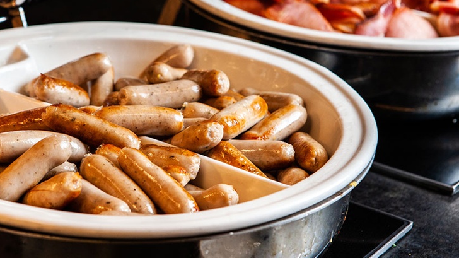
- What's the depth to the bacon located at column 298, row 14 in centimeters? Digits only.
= 119.8
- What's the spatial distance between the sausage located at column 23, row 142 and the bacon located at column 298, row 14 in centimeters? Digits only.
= 43.5
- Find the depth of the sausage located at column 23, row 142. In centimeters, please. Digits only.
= 89.2
